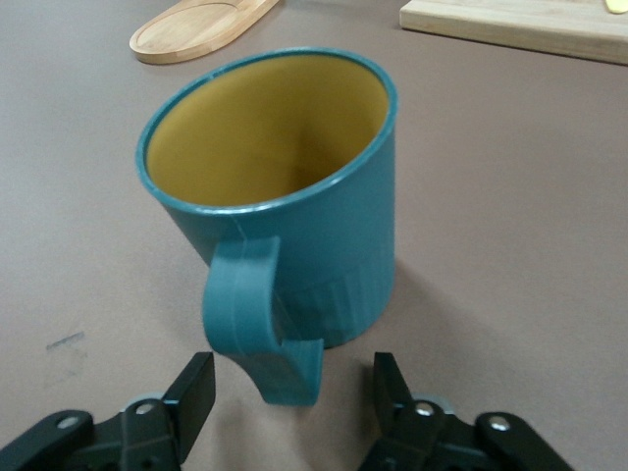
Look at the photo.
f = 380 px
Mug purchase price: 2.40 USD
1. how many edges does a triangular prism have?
Nine edges.
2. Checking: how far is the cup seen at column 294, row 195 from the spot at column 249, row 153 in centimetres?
8.1
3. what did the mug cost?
The mug cost 2.40 USD.
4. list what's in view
A teal mug with a yellow inside, two black gripper fingers, a light wooden piece with a rounded end, part of a wooden board and a bit of something yellow on a plain surface.
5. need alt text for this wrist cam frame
A teal mug with a yellow interior stands on a plain surface, its handle pointing toward a black two-finger gripper.
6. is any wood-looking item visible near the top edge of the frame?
Yes, near the top.
